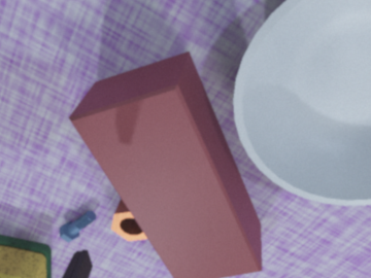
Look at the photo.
| the surface at x=208, y=216 vs the nut at x=126, y=224 closest | The surface at x=208, y=216. |
| the surface at x=242, y=154 depth from viewpoint | 6.9 inches. |
| the bolt at x=75, y=225 z-depth | 8.1 inches. |
| Euclidean the surface at x=73, y=225–the block at x=173, y=169 | 3.4 inches. |
| range the bolt at x=75, y=225 to the nut at x=126, y=224 | 1.0 inches. |
